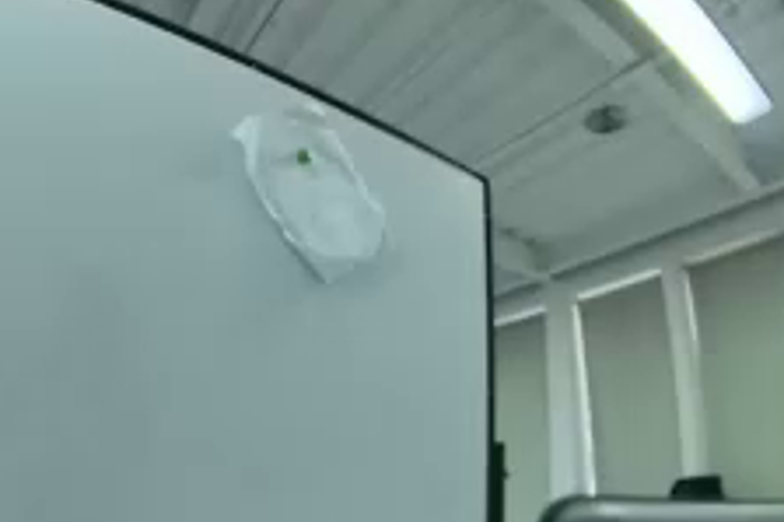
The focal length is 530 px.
Q: At which pixel can you see a whiteboard, and how far away, in cm?
A: column 78, row 387, 55 centimeters
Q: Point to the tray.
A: can't see any tray
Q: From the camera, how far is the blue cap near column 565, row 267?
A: not visible
